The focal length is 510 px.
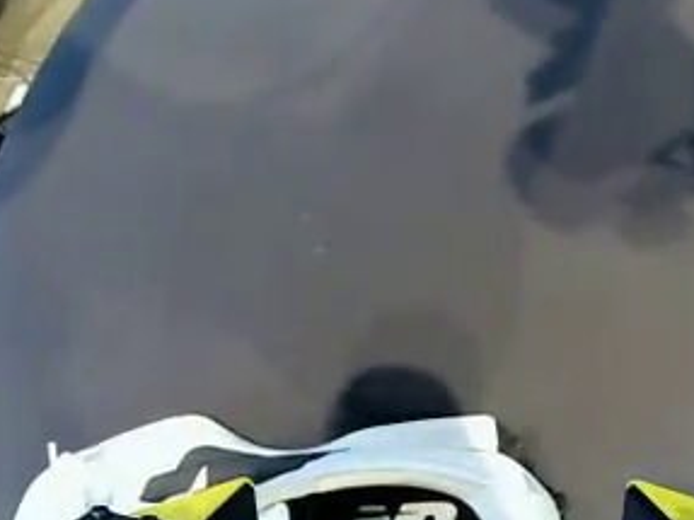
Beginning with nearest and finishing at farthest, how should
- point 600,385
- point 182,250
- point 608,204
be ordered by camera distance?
point 600,385 → point 608,204 → point 182,250

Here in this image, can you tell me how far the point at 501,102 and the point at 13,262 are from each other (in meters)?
0.347

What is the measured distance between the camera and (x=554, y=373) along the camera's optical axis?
247mm

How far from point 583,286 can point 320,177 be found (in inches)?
6.30

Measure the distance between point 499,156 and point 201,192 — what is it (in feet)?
0.579

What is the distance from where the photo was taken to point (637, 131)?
0.272 m

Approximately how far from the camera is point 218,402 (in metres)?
0.269

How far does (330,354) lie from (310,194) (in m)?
0.090

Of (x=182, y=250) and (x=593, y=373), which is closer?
(x=593, y=373)

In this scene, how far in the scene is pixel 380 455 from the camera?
181 mm

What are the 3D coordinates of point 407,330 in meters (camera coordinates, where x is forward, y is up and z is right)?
(0.263, -0.037, 0.031)

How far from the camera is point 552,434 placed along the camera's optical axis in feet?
0.786

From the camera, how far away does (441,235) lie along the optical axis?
27.3 cm

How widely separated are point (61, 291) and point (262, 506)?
223 millimetres

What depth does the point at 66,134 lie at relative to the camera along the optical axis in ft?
1.080

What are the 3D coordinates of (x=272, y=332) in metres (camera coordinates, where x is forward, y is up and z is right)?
(0.273, -0.039, -0.041)

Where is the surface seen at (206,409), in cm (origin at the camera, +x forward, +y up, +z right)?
(26.9, -8.1, -8.0)

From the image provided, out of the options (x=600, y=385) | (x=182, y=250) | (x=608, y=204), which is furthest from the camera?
(x=182, y=250)

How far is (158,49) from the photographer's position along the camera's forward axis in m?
0.334

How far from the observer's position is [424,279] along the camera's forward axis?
0.268m

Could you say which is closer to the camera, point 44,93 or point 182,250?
point 182,250

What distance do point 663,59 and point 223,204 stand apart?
1.000 feet

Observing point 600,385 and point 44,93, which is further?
point 44,93
